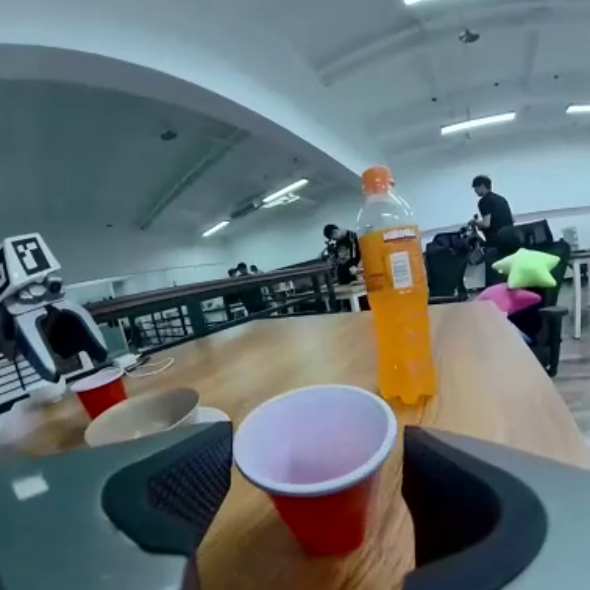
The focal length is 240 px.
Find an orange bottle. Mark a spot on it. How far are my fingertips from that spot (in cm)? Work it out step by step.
Where the fingertips would meet: at (299, 427), depth ≈ 10.7 cm
Orange bottle: at (397, 309), depth ≈ 21.3 cm
Forward = object depth - fingertip depth = 21.3 - 10.7 = 10.6 cm
Right of the fingertips ≈ 8.5 cm
Down from the fingertips ≈ -5.9 cm
Straight-line distance = √(forward² + right² + down²) = √(10.6² + 8.5² + (-5.9)²) = 14.8 cm
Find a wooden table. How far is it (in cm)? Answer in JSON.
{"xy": [503, 380], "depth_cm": 21.9}
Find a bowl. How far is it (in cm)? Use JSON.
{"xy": [144, 415], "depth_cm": 22.5}
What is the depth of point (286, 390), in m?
0.317
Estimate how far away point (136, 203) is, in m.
4.432
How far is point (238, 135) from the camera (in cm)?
315.1
